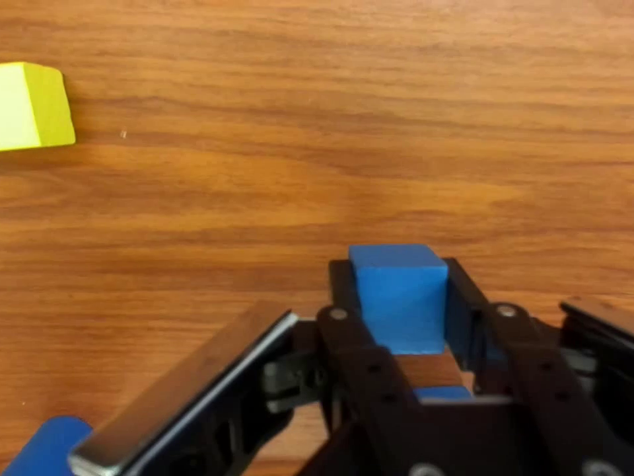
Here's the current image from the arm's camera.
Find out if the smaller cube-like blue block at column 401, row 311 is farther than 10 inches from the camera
no
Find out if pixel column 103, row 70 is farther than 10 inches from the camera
no
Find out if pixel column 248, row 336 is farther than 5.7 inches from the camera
no
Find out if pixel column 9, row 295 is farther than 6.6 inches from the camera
yes
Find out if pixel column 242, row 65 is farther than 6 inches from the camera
yes
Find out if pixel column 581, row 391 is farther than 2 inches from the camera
yes
